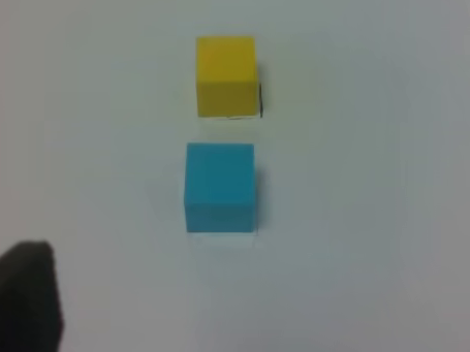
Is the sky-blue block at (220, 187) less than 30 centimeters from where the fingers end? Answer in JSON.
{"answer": true}
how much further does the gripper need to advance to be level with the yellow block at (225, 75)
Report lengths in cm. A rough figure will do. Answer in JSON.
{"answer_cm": 18}
